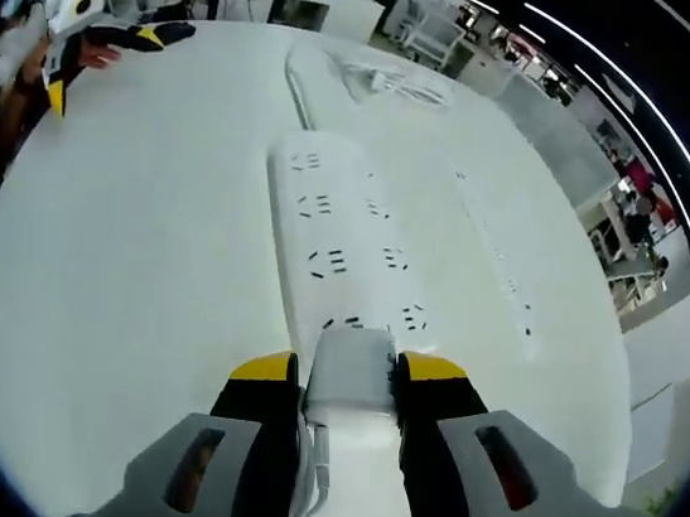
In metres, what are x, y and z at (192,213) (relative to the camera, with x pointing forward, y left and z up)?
(0.177, 0.116, 0.032)

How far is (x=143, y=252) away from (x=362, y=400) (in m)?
0.171

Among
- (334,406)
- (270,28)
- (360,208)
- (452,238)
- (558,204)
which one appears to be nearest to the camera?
(334,406)

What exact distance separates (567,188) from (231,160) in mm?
1005

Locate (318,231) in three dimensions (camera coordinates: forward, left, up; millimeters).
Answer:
(177, 18, 18)

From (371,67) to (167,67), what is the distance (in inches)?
12.67

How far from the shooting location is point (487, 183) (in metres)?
0.367

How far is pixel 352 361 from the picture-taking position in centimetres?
10.0

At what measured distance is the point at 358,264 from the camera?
0.568 ft

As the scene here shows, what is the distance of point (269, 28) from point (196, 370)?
63.1cm

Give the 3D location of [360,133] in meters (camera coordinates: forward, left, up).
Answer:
(0.297, -0.018, 0.151)

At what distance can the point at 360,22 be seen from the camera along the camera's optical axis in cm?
139.2

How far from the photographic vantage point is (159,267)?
0.496 feet

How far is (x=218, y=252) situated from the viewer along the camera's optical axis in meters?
0.173

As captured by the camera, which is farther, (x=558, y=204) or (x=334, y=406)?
(x=558, y=204)

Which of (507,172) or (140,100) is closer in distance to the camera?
(140,100)

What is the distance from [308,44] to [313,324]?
1.720ft

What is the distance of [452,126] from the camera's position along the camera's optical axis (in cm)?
42.4

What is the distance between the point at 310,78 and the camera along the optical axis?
12.89 inches

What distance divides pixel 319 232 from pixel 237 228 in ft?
0.209

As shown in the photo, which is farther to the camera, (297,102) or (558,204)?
(558,204)

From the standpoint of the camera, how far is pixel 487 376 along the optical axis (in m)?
0.206

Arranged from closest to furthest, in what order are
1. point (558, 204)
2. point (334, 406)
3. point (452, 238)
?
point (334, 406) → point (452, 238) → point (558, 204)
